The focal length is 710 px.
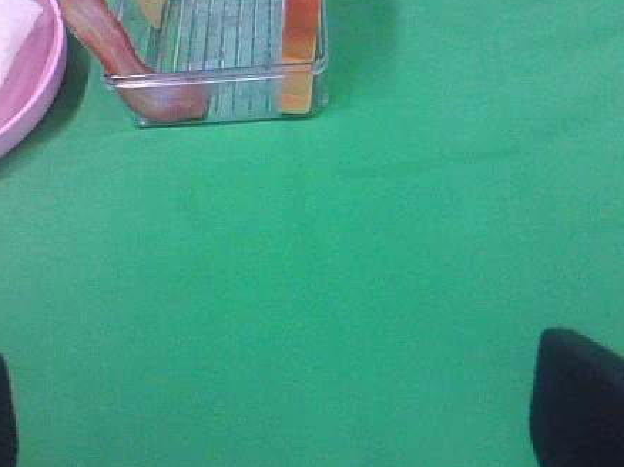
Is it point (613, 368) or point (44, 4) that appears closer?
point (613, 368)

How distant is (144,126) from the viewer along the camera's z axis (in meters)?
0.433

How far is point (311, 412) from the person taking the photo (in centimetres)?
33.2

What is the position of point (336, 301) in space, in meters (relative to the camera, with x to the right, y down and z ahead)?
(0.012, 0.034, 0.361)

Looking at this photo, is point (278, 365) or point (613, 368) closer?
point (613, 368)

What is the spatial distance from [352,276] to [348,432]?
7.9 cm

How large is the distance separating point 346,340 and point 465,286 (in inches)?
2.56

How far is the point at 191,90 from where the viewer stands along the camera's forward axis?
405mm

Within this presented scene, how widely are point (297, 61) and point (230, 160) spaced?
6.9cm

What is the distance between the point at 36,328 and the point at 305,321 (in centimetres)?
14.0

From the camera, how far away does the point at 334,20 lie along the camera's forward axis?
47.2cm

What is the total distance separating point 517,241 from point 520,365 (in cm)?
6.7

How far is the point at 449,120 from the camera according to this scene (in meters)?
0.418

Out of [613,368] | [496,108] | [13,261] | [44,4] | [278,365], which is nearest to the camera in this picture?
[613,368]

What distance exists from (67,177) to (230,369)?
16.2 cm

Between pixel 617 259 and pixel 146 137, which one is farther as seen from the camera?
pixel 146 137

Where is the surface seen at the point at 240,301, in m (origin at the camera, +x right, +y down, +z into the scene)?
(-0.037, 0.035, 0.364)

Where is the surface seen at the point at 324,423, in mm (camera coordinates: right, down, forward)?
(5, 86, 329)

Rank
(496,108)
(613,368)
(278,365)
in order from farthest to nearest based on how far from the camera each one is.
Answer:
(496,108) → (278,365) → (613,368)

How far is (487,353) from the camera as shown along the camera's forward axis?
1.121 feet

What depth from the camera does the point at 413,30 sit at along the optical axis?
0.461 metres

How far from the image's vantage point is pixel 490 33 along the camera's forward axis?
45.4cm

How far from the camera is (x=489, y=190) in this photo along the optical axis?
0.391m
